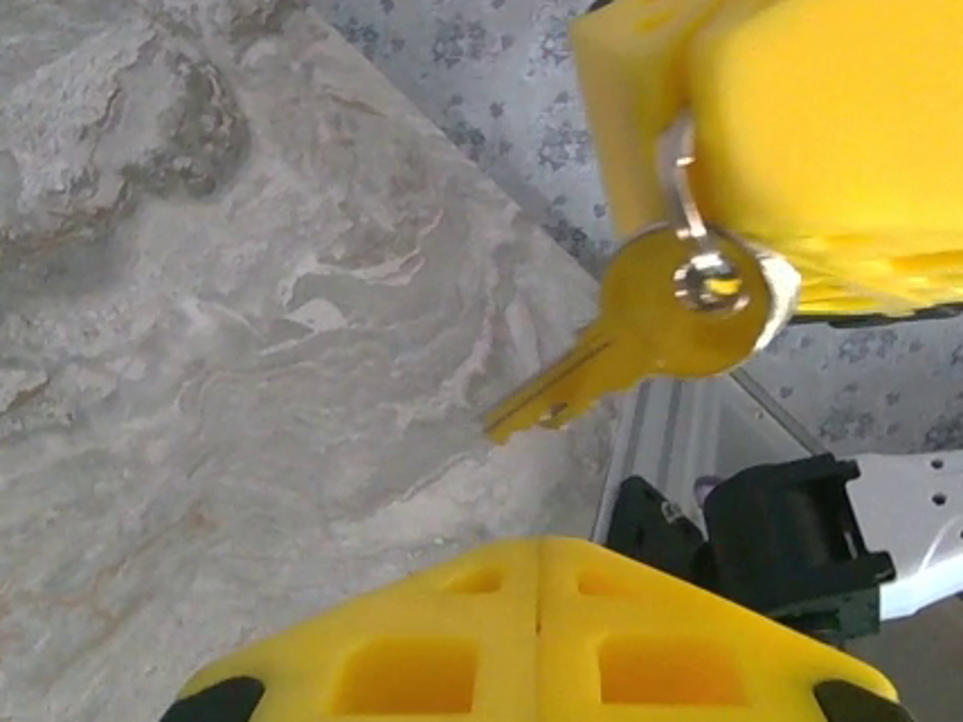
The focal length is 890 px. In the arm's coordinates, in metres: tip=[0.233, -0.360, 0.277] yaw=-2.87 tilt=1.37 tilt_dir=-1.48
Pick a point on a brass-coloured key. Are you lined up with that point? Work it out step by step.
Brass-coloured key: at (660, 322)
Spot straight below the gripper: below the image
Gap right in the image ≈ -0.004 m
Gap up in the image ≈ 0.019 m
Image right, in the arm's axes = (cos(yaw), sin(yaw)) = (cos(-2.87), sin(-2.87)) = (-0.963, -0.268)
Image up, in the arm's axes = (-sin(yaw), cos(yaw)) = (0.268, -0.963)
Move = gap right × image right + gap up × image up = -0.004 × (-0.963, -0.268) + 0.019 × (0.268, -0.963) = (0.009, -0.017) m
New position = tip + move = (0.233, -0.360) + (0.009, -0.017) = (0.242, -0.377) m
Distance to move = √(0.009² + (-0.017)²) = 0.019 m
Lined up (within 0.02 m)? 0.019 < 0.02, so yes
